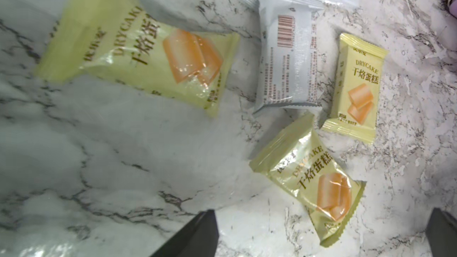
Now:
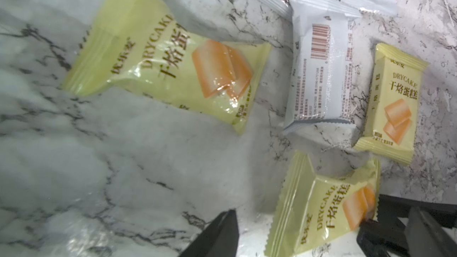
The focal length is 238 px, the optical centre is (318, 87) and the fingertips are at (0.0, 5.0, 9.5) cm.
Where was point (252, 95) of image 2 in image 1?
[223, 81]
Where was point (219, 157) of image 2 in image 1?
[193, 139]
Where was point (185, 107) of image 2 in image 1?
[157, 92]
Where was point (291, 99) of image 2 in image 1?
[260, 85]
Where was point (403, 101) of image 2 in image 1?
[365, 86]
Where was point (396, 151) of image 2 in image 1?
[359, 130]
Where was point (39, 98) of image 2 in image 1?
[7, 86]
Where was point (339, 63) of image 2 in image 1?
[305, 51]
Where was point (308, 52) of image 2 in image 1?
[274, 41]
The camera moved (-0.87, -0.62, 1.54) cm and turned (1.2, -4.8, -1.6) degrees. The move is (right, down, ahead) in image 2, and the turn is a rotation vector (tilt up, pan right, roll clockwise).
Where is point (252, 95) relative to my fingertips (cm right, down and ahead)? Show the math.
Same point in image 1: (223, 81)
Lens distortion: small
With the camera's turn undone = (223, 81) rotated by (-1.2, 4.8, 1.6) degrees = (246, 84)
Disparity in y = 84 - 95 = -11 px
Pixels from centre = 84 - 87 = -3 px
Depth = (focal length · move down - pixels from centre · move ahead) / disparity = (238 · (-0.62) - (-3) · 1.54) / (-11) = (-147.56 - (-4.62)) / (-11) = -142.94 / (-11) = 13.0 cm
Right of the camera = (x - centre x) · depth / focal length = (252 - 318) · 13.0 / 238 = -3.6 cm
Down from the camera = (y - centre y) · depth / focal length = (95 - 87) · 13.0 / 238 = 0.4 cm
From the fingertips = (right, down, depth) - fingertips = (-3.6, 0.4, 13.0) - (0.0, 5.0, 9.5) = (-3.6, -4.6, 3.5) cm
Would the fingertips close on that exact spot? no
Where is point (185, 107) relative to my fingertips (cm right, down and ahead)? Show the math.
Same point in image 1: (157, 92)
Lens distortion: small
With the camera's turn undone = (157, 92) rotated by (-1.2, 4.8, 1.6) degrees = (184, 93)
Disparity in y = 93 - 107 = -14 px
Pixels from centre = 93 - 87 = 6 px
Depth = (focal length · move down - pixels from centre · move ahead) / disparity = (238 · (-0.62) - 6 · 1.54) / (-14) = (-147.56 - 9.24) / (-14) = -156.8 / (-14) = 11.2 cm
Right of the camera = (x - centre x) · depth / focal length = (185 - 318) · 11.2 / 238 = -6.3 cm
Down from the camera = (y - centre y) · depth / focal length = (107 - 87) · 11.2 / 238 = 0.9 cm
From the fingertips = (right, down, depth) - fingertips = (-6.3, 0.9, 11.2) - (0.0, 5.0, 9.5) = (-6.3, -4.1, 1.7) cm
Would the fingertips close on that exact spot? no
